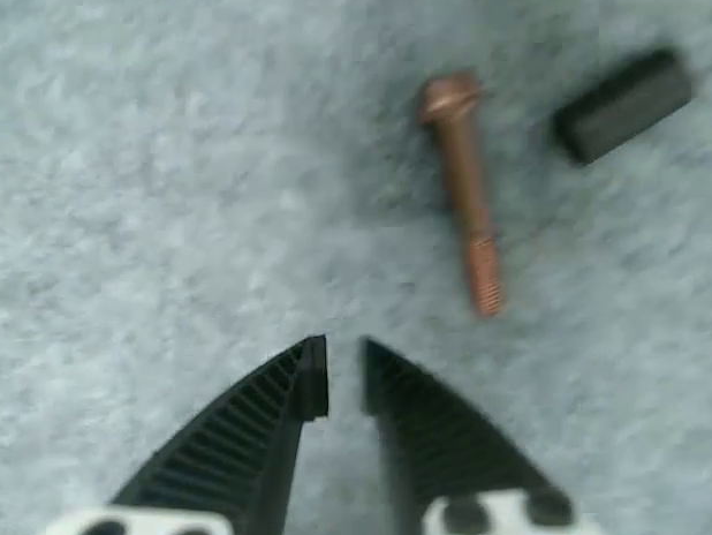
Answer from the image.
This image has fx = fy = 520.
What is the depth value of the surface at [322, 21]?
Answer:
It's about 14.9cm away.
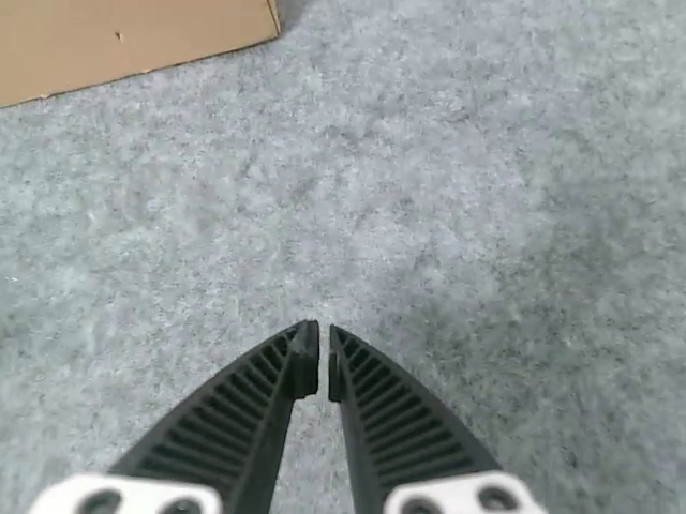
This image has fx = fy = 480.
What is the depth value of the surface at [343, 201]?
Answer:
It's about 19.8cm away.
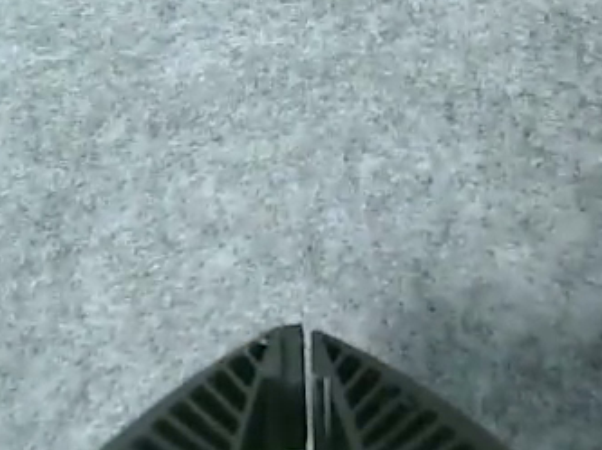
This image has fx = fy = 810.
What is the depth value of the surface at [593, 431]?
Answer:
It's about 15.5cm away.
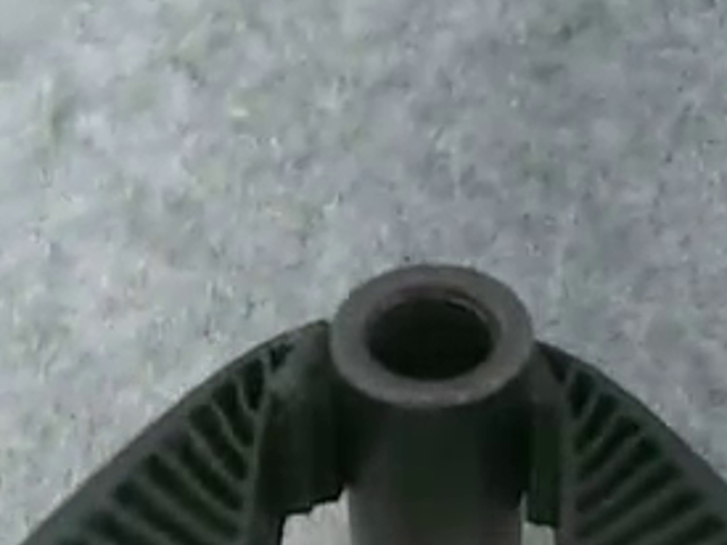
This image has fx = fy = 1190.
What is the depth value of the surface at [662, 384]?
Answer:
It's about 22.7cm away.
